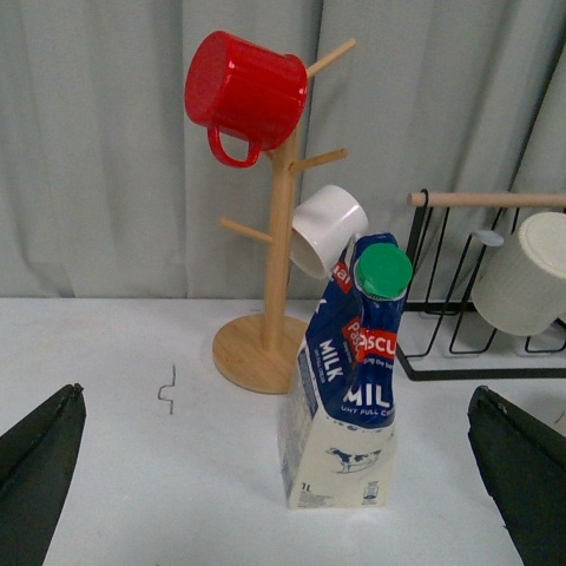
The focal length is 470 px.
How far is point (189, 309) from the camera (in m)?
0.595
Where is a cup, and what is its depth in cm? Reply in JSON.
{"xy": [244, 93], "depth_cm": 31.8}
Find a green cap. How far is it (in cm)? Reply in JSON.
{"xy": [383, 265], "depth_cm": 25.8}
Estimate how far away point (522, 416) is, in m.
0.088
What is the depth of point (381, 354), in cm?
26.8
